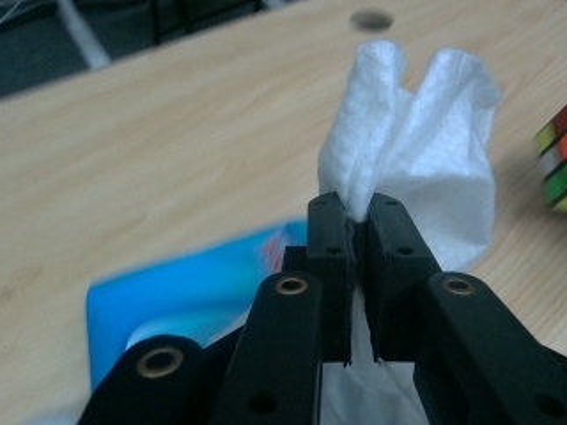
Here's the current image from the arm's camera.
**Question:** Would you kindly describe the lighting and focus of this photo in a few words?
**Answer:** Dim lighting, blurry background

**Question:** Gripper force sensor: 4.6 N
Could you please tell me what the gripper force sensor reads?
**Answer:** The gripper force sensor reads 4.6 N.

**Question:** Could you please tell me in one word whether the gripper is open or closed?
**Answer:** Closed

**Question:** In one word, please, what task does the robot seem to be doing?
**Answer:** Grasping

**Question:** Are the camera and the white wet wipe at (411, 144) more than 0.07 meters apart? Yes or no?
**Answer:** yes

